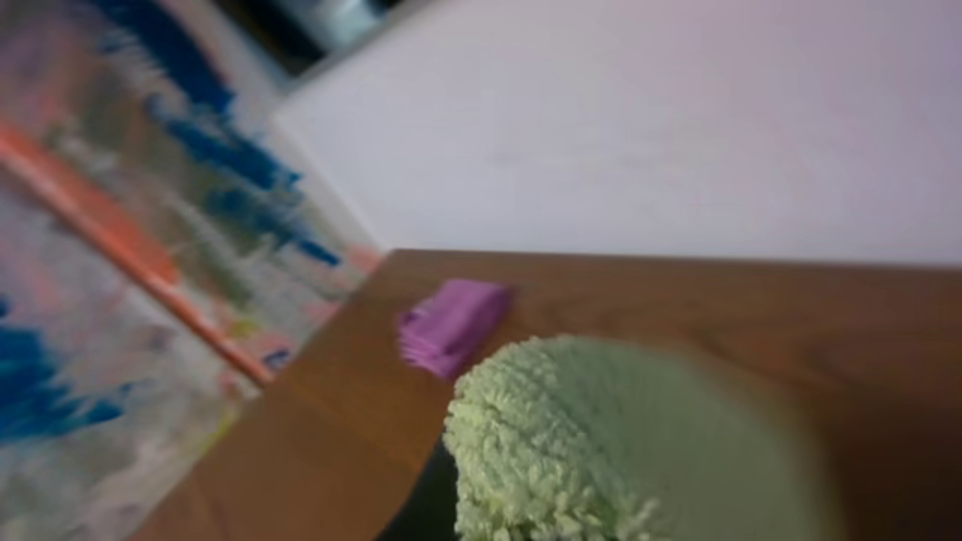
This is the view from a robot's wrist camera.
From the lens, the purple cloth is about 65.3 cm away.
Edge to edge, the purple cloth spans 14.7 cm.
